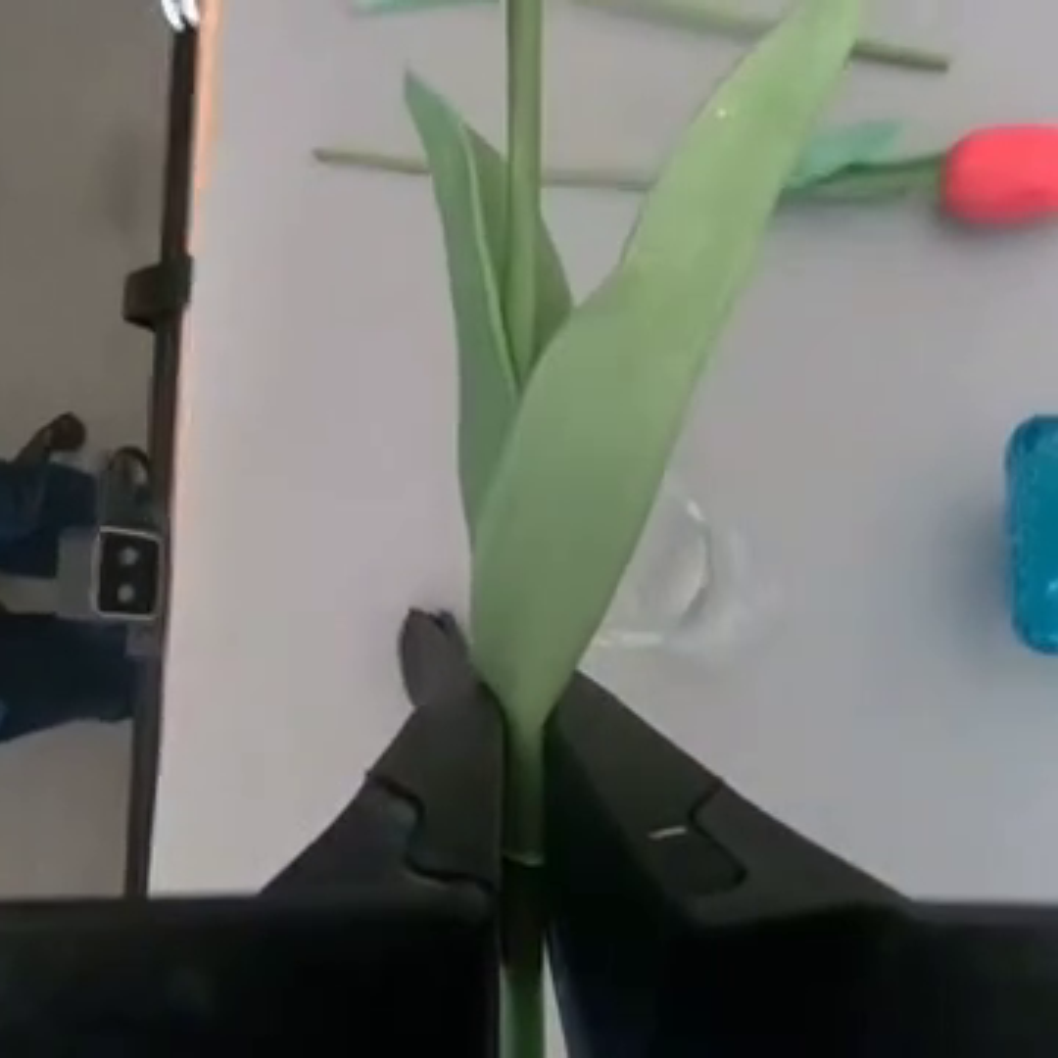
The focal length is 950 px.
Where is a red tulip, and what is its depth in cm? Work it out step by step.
Position in the image: (1012, 180)
Opposite edges: (1018, 127), (1018, 221)
Apparent size = 221 - 127 = 94 px
Real size ≈ 3.1 cm
Depth = focal length · real size / apparent size = 950 · 3.1 / 94 = 31.3 cm
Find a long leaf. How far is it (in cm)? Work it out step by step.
Position in the image: (621, 365)
Opposite edges: (538, 372), (681, 427)
Apparent size = √((681 - 538)² + (427 - 372)²) = 153 px
Real size ≈ 1.5 cm
Depth = focal length · real size / apparent size = 950 · 1.5 / 153 = 9.3 cm
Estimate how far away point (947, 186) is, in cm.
33.9
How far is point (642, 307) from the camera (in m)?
0.092
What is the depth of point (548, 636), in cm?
9.3
